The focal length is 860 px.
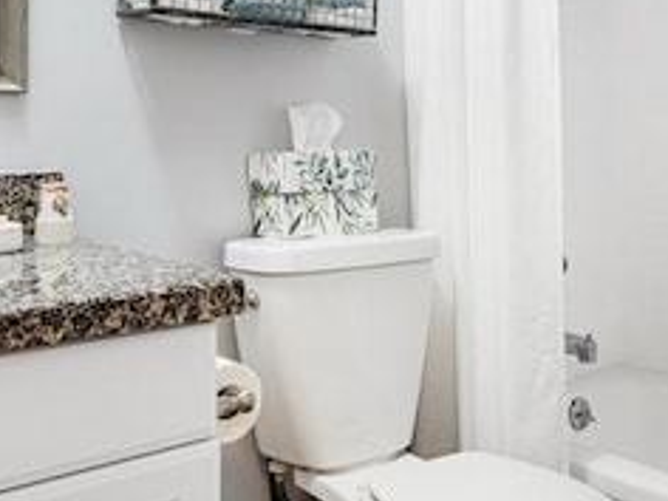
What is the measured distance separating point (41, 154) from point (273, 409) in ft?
2.03

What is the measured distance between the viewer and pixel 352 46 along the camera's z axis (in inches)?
74.5

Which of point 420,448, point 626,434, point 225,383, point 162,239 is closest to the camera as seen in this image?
point 225,383

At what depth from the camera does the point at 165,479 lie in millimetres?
978

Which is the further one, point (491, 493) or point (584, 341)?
point (584, 341)

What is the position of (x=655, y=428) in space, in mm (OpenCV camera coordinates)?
(863, 473, 2498)

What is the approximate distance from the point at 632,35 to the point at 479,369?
4.28ft

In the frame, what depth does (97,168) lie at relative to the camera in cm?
151

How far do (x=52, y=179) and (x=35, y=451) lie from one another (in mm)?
648

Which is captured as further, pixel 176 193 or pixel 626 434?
pixel 626 434

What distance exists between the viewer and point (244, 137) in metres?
1.72

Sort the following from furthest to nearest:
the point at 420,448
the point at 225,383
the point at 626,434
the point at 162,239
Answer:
the point at 626,434 → the point at 420,448 → the point at 162,239 → the point at 225,383

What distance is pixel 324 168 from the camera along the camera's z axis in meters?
1.72

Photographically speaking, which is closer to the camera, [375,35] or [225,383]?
[225,383]

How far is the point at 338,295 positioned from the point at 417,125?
54cm

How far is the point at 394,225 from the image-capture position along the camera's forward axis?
6.56 feet

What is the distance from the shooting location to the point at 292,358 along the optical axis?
157 centimetres

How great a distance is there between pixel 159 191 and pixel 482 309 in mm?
700

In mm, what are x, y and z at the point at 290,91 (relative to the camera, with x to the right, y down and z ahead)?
(-97, -338, 1790)

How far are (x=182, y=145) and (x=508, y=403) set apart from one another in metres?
0.83

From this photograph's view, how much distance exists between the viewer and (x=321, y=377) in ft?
5.20

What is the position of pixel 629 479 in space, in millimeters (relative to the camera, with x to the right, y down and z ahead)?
(578, 446, 1827)

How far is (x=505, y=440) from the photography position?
71.0 inches
